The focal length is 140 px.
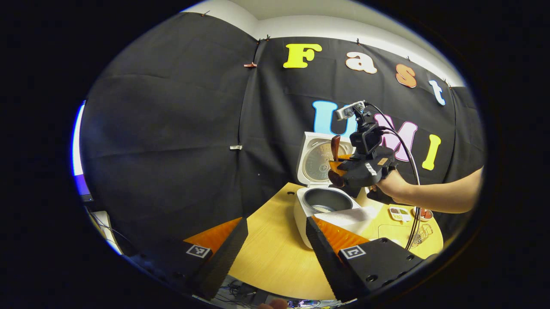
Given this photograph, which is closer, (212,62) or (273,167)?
(212,62)

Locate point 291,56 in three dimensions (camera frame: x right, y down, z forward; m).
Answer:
(0.123, -0.867, 0.776)

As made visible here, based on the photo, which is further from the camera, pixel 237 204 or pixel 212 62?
pixel 237 204

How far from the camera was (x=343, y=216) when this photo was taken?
1.095 ft

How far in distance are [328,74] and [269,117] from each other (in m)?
0.566

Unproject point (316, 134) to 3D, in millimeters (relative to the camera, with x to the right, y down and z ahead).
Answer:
(150, -90, 481)

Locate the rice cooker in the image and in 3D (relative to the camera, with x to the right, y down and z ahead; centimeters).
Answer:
(320,206), at (21.0, 26.6, 58.5)

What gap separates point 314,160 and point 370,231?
470 mm

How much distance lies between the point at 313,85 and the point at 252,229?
99.8 cm

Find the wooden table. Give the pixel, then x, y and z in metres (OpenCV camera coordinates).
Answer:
[266, 253], at (-0.030, 0.360, 0.343)

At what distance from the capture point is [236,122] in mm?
916

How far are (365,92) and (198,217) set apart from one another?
1.480 metres

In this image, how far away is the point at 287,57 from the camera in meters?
0.788

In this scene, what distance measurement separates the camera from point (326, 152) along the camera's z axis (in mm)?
527

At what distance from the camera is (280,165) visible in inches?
39.05

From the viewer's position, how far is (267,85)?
0.874 meters

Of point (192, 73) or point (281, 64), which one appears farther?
point (281, 64)

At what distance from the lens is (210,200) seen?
2.698 ft

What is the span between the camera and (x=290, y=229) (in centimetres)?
47.8
